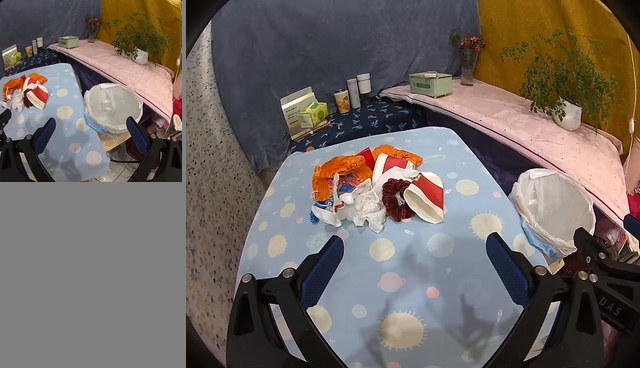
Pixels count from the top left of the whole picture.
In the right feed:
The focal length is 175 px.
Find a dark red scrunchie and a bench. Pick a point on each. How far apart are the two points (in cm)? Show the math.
Dark red scrunchie: pixel (396, 201), depth ≈ 32.8 cm
Bench: pixel (441, 283), depth ≈ 23.5 cm
Difference in the image plane ≈ 14.3 cm
Depth difference = 32.8 - 23.5 = 9.3 cm
Straight-line distance = √(difference in the image plane² + depth difference²) = √(14.3² + 9.3²) = 17.1 cm
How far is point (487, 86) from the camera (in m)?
1.046
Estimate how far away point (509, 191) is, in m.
0.751
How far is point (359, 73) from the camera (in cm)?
88.5
